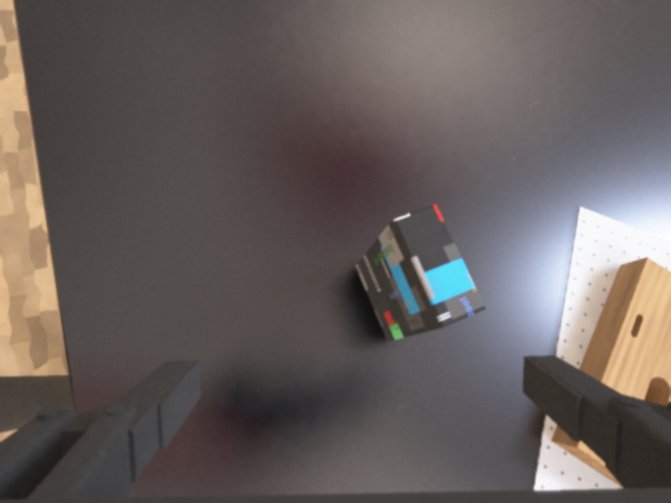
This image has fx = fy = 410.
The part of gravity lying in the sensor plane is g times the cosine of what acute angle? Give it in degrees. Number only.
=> 72
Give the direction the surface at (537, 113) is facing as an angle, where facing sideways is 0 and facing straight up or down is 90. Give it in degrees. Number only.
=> 90
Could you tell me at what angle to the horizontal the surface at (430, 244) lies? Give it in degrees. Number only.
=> 0
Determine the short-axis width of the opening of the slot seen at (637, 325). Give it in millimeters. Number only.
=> 5
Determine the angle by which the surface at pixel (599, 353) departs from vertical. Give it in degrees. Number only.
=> 0
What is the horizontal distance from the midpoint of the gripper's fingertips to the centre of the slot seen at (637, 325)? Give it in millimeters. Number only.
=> 194
